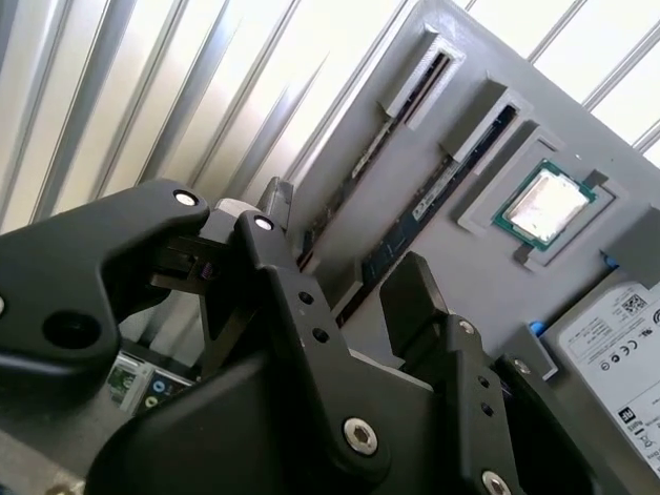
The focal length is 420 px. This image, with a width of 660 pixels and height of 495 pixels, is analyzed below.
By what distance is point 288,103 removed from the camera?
194 millimetres

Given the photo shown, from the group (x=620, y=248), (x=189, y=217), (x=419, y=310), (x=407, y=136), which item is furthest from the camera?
(x=620, y=248)

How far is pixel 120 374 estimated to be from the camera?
0.803ft

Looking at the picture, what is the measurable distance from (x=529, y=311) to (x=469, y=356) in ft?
0.549

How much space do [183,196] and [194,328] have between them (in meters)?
0.175

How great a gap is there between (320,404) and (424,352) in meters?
0.064

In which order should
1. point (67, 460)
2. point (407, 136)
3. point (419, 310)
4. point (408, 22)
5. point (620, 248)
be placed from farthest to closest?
1. point (620, 248)
2. point (407, 136)
3. point (408, 22)
4. point (419, 310)
5. point (67, 460)

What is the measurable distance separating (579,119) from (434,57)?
8.5 cm

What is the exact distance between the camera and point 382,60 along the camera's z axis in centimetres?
18.2

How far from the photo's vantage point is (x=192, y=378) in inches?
10.73

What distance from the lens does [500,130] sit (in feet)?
0.564

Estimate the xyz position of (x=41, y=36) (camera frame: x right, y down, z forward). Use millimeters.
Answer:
(-127, -93, 180)

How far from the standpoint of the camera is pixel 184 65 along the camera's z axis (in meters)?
0.186

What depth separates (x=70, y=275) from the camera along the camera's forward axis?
0.210ft

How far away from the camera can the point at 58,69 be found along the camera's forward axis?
0.613 feet

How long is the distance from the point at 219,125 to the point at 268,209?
0.297ft

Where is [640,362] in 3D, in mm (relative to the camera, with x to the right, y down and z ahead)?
(147, 54, 195)

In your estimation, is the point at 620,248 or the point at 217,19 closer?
the point at 217,19

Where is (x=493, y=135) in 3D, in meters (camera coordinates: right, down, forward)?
(0.069, -0.047, 0.174)

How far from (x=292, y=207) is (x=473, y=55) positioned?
0.358ft

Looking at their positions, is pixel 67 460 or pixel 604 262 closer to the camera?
pixel 67 460

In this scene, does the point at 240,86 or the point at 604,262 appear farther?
the point at 604,262

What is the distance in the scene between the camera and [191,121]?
7.80 inches
